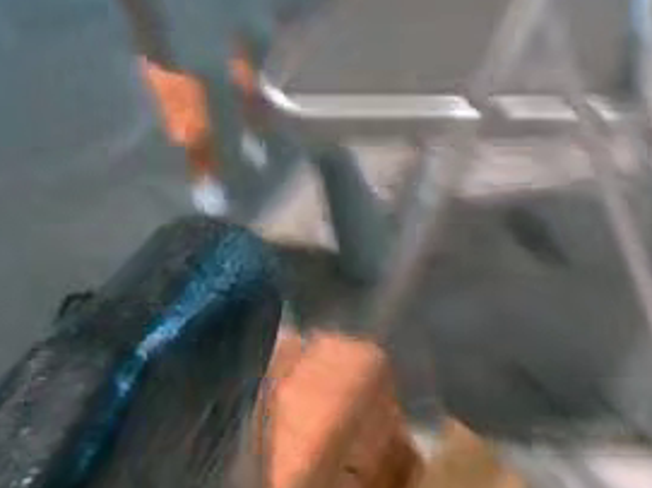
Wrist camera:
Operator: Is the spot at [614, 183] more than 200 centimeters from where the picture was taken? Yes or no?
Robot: no
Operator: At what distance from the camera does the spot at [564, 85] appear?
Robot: 81.2 centimeters
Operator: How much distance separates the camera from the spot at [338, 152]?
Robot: 118.2 centimeters
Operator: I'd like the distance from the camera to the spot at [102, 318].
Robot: 7.9 centimeters
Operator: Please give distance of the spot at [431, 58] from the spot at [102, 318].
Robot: 87.6 centimeters
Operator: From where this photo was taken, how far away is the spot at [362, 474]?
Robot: 90.5 centimeters
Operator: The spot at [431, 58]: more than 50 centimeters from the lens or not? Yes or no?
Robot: yes
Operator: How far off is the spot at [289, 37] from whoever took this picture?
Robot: 101.9 centimeters
